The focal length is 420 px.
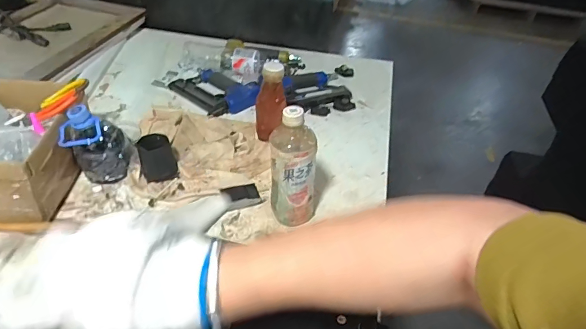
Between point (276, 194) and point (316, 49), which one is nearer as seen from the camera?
point (276, 194)

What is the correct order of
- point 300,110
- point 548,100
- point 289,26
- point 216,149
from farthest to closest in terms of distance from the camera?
point 548,100
point 289,26
point 216,149
point 300,110

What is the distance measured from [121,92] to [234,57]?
28.2 centimetres

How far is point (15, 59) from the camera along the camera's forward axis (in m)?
0.95

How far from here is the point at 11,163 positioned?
58.5 cm

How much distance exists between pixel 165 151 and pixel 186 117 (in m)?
0.19

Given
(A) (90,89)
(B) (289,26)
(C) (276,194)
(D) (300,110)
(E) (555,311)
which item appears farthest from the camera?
(B) (289,26)

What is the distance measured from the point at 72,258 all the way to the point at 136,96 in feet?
2.45

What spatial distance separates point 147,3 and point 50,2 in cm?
28.1

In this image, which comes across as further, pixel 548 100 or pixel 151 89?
pixel 548 100

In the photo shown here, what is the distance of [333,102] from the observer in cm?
99.4

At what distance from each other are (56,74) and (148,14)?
1.483ft

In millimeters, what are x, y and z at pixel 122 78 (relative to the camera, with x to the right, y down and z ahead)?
(-428, -217, 1043)

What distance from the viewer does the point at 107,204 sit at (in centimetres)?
71.0

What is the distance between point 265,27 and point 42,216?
2.682 ft

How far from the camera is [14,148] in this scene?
0.62 m

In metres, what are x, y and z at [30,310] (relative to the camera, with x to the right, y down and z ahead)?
(-0.184, 0.102, 0.291)

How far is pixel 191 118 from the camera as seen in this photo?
2.933 feet

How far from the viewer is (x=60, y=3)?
123.9 cm

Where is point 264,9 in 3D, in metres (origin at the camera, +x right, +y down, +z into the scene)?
(-0.082, -0.448, 1.199)

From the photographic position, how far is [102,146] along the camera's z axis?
0.71 metres

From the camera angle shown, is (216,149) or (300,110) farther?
(216,149)

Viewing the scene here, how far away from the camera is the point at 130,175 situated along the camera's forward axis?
0.75 m
